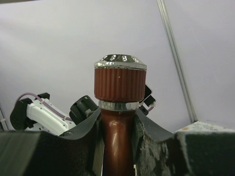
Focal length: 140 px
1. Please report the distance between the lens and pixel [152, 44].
about 88.5 cm
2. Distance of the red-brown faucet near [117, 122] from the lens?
about 9.4 cm
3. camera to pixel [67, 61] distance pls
about 76.0 cm
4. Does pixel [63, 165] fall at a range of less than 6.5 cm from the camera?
yes
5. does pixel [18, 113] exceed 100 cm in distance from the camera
no
